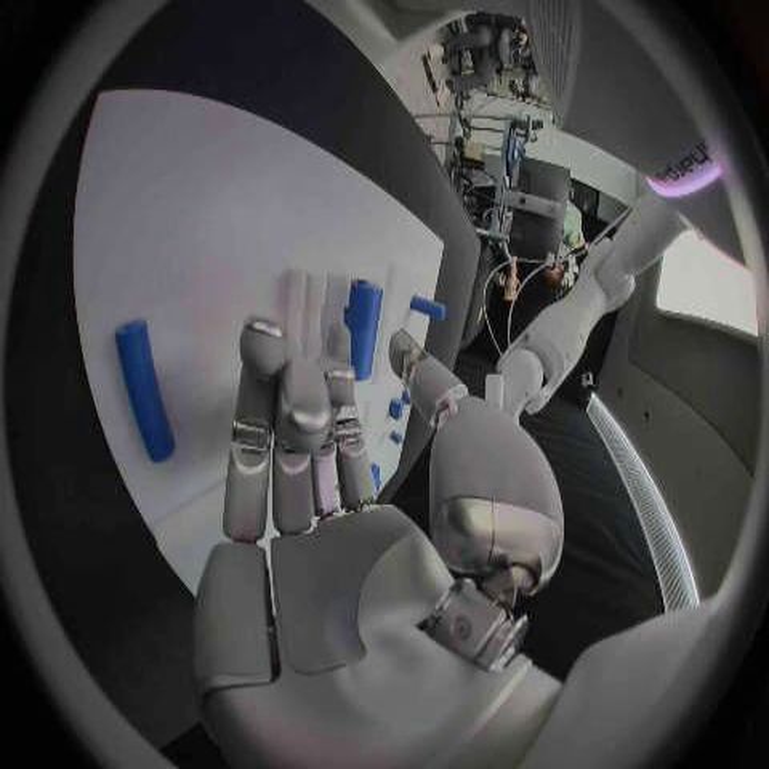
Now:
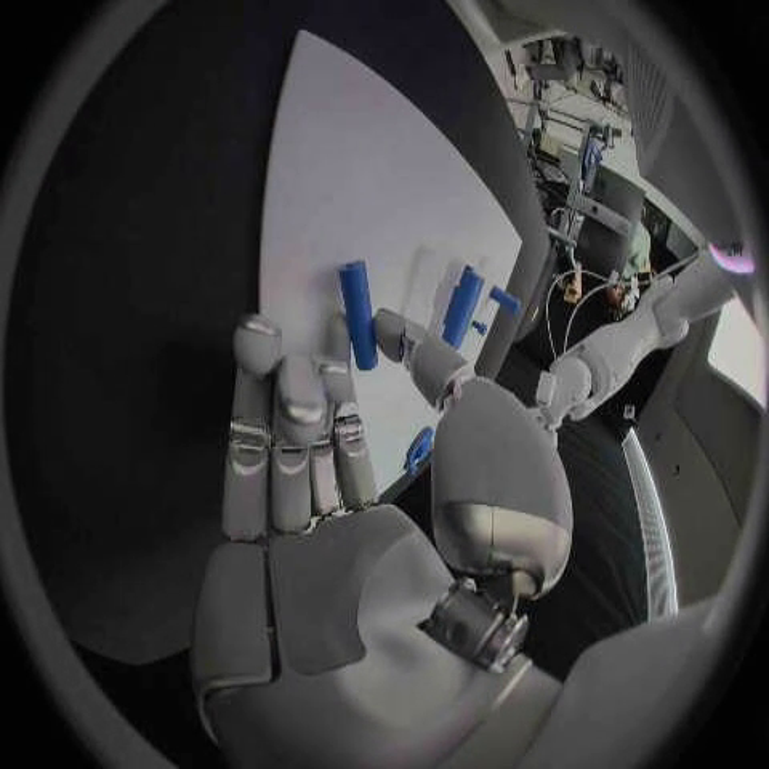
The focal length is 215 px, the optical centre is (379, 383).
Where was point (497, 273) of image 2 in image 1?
[420, 283]
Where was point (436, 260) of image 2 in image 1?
[320, 282]
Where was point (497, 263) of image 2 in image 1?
[418, 273]
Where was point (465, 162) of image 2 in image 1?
[343, 161]
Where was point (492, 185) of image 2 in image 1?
[390, 183]
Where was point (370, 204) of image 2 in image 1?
[206, 238]
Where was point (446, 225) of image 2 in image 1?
[326, 237]
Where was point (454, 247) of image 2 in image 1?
[344, 262]
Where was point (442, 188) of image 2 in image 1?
[312, 195]
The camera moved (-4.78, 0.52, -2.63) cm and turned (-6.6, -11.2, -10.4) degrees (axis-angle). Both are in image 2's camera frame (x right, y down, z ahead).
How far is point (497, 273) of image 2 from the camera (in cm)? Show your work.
In image 1: (420, 283)
Lens distortion: too large to triangulate
Estimated depth: about 25.9 cm
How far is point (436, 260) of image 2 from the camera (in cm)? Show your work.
In image 1: (320, 282)
Lens distortion: too large to triangulate
Estimated depth: about 16.1 cm
